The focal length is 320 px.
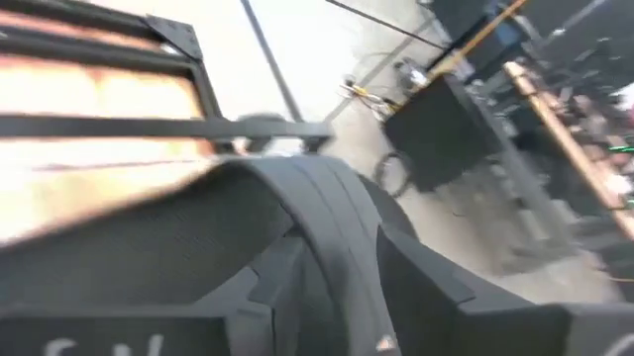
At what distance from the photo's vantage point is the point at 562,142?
1722mm

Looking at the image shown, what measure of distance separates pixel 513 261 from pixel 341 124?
5.084ft

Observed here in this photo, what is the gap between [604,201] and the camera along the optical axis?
1.643 metres

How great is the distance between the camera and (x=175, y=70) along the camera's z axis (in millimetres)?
373

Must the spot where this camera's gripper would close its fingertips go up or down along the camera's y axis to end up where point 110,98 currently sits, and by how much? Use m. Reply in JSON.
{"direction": "up", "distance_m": 0.099}

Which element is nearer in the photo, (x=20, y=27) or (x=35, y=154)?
(x=35, y=154)

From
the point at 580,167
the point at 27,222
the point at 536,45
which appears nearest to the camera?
the point at 27,222

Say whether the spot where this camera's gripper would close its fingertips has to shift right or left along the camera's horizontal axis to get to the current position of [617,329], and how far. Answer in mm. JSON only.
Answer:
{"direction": "right", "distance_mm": 24}

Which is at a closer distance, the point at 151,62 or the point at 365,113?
the point at 151,62

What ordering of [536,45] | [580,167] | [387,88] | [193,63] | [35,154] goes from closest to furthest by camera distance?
1. [35,154]
2. [193,63]
3. [580,167]
4. [536,45]
5. [387,88]

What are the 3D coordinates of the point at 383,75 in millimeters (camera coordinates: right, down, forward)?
(594, -889, 2735)

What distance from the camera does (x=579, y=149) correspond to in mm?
1796

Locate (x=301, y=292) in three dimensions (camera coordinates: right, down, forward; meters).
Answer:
(-0.004, 0.032, 0.091)

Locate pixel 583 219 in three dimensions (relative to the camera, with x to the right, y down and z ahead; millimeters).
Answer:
(1569, 231, 1845)

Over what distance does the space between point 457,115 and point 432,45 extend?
6.480 feet

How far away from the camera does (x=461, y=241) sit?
2105 mm

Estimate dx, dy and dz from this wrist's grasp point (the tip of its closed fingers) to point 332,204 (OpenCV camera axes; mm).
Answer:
(-4, -10, 6)

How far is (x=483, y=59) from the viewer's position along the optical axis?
228.2 cm

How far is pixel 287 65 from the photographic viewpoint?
2000 millimetres

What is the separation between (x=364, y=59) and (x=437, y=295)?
2838mm

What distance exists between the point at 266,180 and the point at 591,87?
2792 millimetres

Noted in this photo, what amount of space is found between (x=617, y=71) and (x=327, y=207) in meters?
3.173

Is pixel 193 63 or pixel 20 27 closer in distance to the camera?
pixel 20 27

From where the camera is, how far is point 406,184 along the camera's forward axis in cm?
203.9

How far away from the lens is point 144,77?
13.72 inches

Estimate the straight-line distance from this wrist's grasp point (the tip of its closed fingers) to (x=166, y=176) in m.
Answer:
0.249

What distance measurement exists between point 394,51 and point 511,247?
2039mm
